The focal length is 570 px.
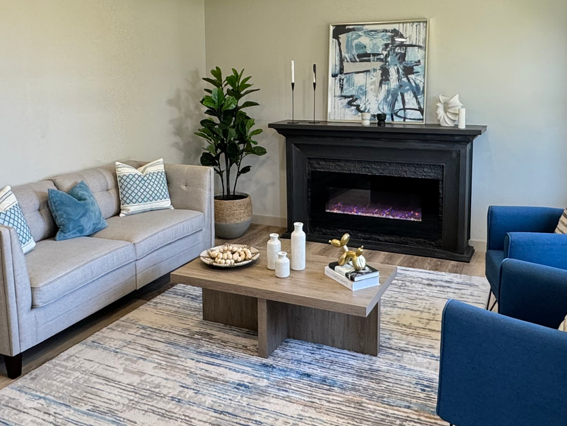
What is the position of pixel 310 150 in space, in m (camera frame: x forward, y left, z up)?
(4.86, -0.23, 0.56)

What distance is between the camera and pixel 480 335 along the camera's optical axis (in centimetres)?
193

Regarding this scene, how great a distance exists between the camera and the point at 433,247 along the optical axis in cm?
466

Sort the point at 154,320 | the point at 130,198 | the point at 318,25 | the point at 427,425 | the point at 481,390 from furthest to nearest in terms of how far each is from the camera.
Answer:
the point at 318,25
the point at 130,198
the point at 154,320
the point at 427,425
the point at 481,390

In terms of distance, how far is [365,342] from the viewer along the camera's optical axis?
10.0 ft

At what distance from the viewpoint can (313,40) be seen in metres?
4.91

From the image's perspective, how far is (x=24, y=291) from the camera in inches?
109

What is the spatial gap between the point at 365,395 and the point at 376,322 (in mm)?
415

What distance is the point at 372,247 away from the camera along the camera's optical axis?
4.86 m

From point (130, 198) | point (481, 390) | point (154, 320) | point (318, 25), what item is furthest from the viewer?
point (318, 25)

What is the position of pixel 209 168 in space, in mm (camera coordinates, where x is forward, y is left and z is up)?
(4313, 562, 361)

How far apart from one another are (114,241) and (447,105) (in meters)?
2.73

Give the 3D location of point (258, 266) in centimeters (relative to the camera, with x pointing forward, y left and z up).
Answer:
(320, 13, -27)

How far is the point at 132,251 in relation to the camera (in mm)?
3502

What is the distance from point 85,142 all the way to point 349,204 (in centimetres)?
231

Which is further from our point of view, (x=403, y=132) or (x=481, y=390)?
(x=403, y=132)

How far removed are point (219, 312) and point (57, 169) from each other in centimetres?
156

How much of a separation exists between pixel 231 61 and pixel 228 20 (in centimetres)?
38

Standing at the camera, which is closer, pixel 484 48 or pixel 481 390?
pixel 481 390

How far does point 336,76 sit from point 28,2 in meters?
2.52

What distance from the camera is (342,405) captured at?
8.65ft

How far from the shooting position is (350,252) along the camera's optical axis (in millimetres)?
2995
